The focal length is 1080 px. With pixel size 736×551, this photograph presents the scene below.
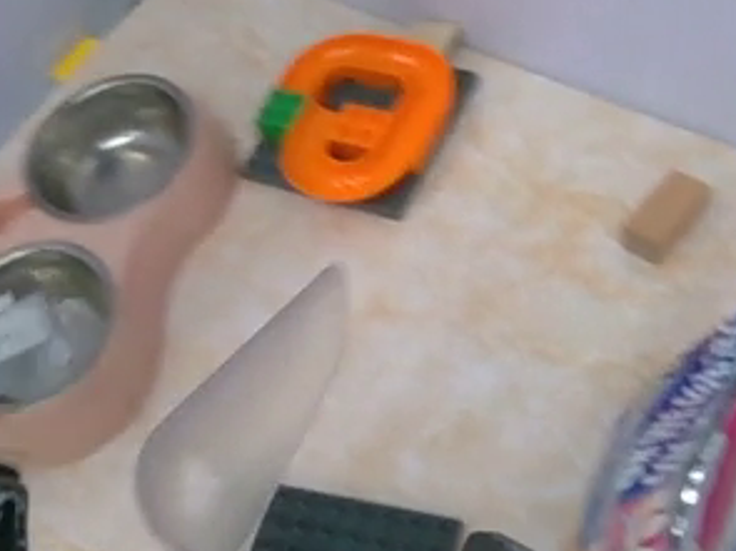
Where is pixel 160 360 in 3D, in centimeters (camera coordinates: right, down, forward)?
(-14.2, 5.7, 72.4)

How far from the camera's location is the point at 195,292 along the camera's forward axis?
751 mm

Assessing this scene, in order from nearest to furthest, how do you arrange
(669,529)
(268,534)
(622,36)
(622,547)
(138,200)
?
(669,529) < (622,547) < (268,534) < (622,36) < (138,200)

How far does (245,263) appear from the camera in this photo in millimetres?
758

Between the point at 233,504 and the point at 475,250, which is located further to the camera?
the point at 475,250

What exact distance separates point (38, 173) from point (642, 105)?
16.39 inches

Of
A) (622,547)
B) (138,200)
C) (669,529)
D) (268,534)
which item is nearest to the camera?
(669,529)

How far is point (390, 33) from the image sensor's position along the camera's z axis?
84.9cm

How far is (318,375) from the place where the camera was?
368 mm

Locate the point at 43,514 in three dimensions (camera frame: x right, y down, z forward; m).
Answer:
(-0.212, 0.156, 0.673)

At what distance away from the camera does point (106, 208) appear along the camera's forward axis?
778 mm

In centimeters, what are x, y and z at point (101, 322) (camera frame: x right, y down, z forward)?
(-18.2, 3.2, 71.7)

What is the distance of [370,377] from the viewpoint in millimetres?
687

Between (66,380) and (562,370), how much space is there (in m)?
0.325

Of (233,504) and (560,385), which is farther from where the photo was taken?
(560,385)

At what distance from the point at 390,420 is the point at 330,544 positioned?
89mm

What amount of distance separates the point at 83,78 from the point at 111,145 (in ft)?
0.402

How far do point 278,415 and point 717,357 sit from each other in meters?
0.163

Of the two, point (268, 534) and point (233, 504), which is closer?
point (233, 504)

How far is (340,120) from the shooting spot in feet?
2.541

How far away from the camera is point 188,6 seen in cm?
92.0

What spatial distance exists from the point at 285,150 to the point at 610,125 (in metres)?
0.214

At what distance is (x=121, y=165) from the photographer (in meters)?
0.799
